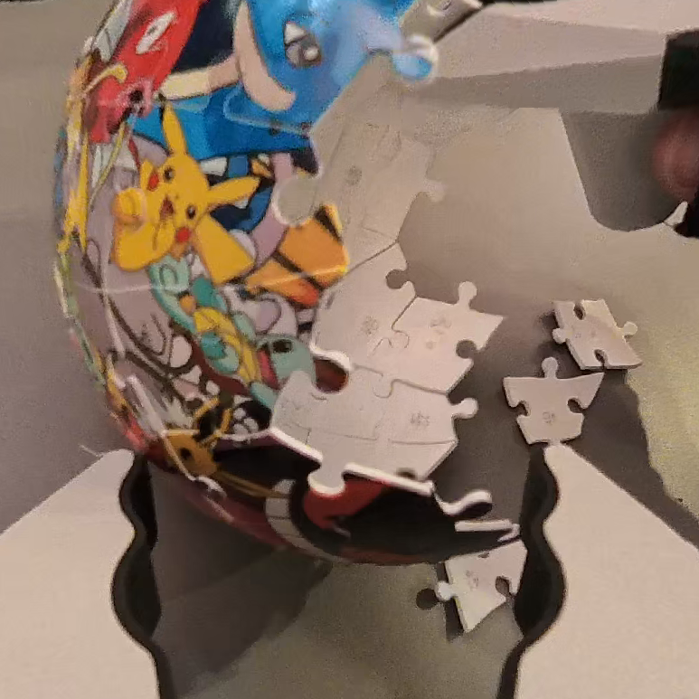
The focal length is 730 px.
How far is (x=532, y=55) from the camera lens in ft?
0.59

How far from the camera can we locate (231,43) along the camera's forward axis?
0.10 metres

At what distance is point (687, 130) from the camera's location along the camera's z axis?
0.18 m

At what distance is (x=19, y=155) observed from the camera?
0.21m

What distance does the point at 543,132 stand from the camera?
0.32 metres

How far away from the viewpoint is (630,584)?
8.8 centimetres

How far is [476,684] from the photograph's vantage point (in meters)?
0.19

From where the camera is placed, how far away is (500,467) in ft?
0.75
